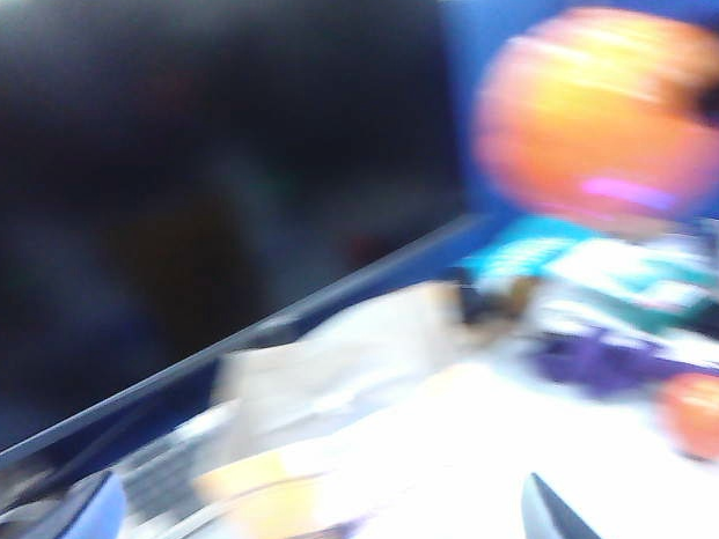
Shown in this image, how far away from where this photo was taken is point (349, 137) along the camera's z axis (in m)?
0.572

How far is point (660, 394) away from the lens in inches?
22.84

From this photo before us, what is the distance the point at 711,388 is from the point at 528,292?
26.0 centimetres

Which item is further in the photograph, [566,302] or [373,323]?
[566,302]

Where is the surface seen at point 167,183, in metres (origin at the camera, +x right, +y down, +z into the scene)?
(-0.178, -0.080, 0.491)

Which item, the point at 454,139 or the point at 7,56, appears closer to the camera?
the point at 7,56

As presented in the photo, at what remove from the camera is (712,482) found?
476 mm

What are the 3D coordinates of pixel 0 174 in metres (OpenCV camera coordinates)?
(-0.285, -0.076, 0.424)

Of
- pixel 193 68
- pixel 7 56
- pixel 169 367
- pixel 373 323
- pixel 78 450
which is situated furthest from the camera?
pixel 78 450

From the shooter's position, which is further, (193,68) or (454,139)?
(454,139)

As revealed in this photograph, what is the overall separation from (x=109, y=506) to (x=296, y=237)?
1.613 feet

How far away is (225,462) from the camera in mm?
265

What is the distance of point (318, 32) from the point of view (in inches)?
20.54

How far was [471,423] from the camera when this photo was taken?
0.961 feet

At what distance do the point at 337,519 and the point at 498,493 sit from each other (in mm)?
290

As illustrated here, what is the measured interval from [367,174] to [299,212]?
0.305ft

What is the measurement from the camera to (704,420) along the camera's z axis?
471 millimetres

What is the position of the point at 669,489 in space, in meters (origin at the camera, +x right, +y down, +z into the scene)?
(0.286, 0.203, 0.481)

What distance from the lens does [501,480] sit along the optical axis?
53.6 centimetres

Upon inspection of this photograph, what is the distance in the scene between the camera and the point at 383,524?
302mm

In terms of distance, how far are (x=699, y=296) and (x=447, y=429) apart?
0.450 m

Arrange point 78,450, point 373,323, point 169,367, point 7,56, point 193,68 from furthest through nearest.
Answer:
point 78,450, point 169,367, point 193,68, point 7,56, point 373,323

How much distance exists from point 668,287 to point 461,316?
26.6 cm
